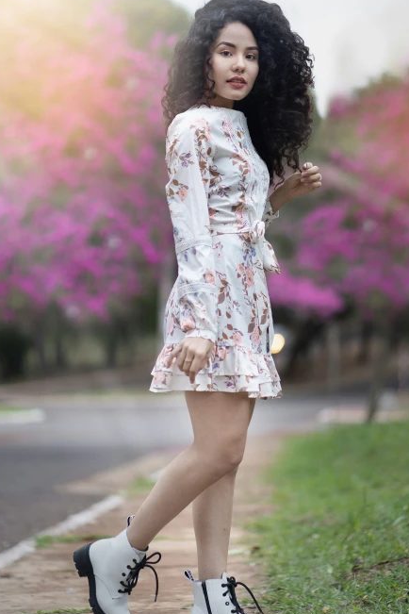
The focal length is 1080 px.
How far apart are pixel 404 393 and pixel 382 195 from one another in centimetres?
2037

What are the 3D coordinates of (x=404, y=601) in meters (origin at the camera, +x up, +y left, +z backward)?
(-1.01, -0.69, -3.73)

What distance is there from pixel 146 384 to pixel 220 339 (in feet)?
120

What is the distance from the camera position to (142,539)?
11.2 feet

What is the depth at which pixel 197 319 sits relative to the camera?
3194mm

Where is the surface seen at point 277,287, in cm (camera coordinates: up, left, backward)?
(37, -137, -2032)

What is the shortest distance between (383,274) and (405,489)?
27.9ft

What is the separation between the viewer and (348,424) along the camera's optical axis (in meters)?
13.6

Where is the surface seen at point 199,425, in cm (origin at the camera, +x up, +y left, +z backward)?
(-36, 2, -332)

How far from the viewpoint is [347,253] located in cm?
1506

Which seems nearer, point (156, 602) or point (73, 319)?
point (156, 602)

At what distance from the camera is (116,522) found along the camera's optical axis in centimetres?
664

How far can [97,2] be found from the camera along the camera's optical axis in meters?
13.8

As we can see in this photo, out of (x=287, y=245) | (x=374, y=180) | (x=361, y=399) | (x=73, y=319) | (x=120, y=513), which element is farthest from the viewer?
(x=73, y=319)

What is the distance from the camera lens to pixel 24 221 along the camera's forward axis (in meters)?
15.0

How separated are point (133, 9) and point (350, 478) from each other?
32.5 feet

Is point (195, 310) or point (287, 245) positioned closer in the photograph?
point (195, 310)

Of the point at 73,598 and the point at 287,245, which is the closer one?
the point at 73,598

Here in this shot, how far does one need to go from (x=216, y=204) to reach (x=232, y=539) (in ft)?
10.0

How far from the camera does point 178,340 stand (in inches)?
130

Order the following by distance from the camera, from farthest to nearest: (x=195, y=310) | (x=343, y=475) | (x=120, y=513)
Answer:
(x=343, y=475) > (x=120, y=513) > (x=195, y=310)

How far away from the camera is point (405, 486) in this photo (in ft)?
24.5

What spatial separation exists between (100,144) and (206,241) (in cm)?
1042
